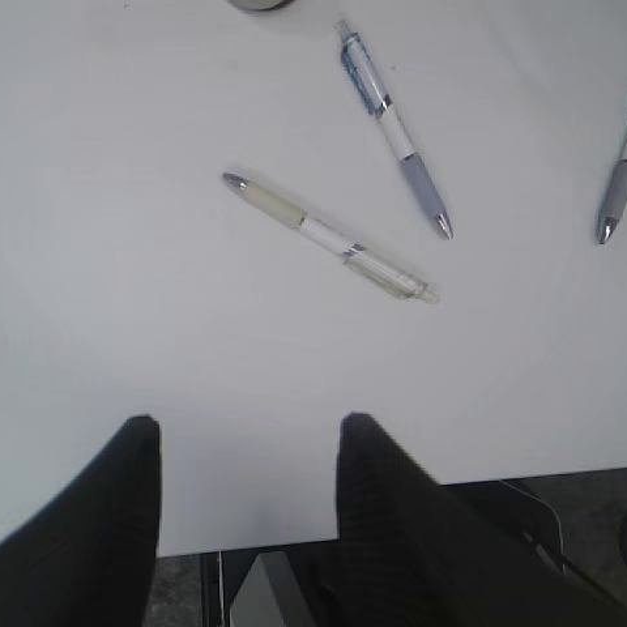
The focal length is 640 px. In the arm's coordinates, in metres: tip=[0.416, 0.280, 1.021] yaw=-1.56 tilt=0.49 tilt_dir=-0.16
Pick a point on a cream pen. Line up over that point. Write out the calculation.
Cream pen: pixel (328, 235)
Going straight down, the gripper lands at: (204, 396)
Error right in the image ≈ 0.071 m
Error up in the image ≈ 0.095 m
Image right, in the arm's axes = (cos(yaw), sin(yaw)) = (cos(-1.56), sin(-1.56)) = (0.011, -1.000)
Image up, in the arm's axes = (-sin(yaw), cos(yaw)) = (1.000, 0.011)
Move = error right × image right + error up × image up = 0.071 × (0.011, -1.000) + 0.095 × (1.000, 0.011) = (0.096, -0.070) m
Target = tip + move = (0.416, 0.280) + (0.096, -0.070) = (0.512, 0.210) m
Distance to move = √(0.096² + (-0.070)²) = 0.119 m
Lined up before moving (within 0.02 m)? 0.119 ≥ 0.02, so no
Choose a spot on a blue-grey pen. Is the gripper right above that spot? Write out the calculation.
Blue-grey pen: pixel (393, 128)
Going straight down, the gripper lands at: (204, 396)
Error right in the image ≈ 0.112 m
Error up in the image ≈ 0.162 m
Image right, in the arm's axes = (cos(yaw), sin(yaw)) = (cos(-1.56), sin(-1.56)) = (0.011, -1.000)
Image up, in the arm's axes = (-sin(yaw), cos(yaw)) = (1.000, 0.011)
Move = error right × image right + error up × image up = 0.112 × (0.011, -1.000) + 0.162 × (1.000, 0.011) = (0.163, -0.110) m
Target = tip + move = (0.416, 0.280) + (0.163, -0.110) = (0.579, 0.170) m
Distance to move = √(0.163² + (-0.110)²) = 0.197 m
Lined up (within 0.02 m)? 0.197 ≥ 0.02, so no
